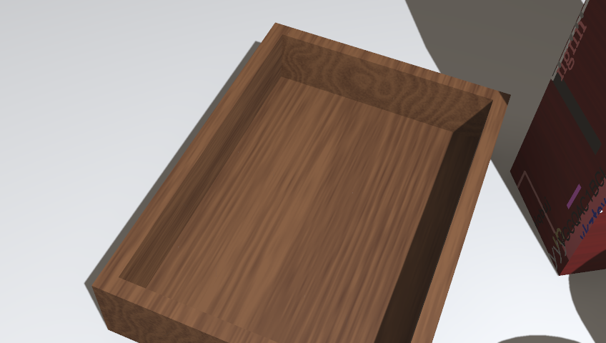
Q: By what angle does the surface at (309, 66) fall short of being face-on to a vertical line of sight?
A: 90°
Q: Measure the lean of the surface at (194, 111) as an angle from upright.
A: 90°
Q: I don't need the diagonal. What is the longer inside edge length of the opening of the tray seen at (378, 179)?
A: 15.8 cm
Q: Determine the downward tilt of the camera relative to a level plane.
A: 51°
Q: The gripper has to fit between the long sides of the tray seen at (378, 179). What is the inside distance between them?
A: 11.2 cm
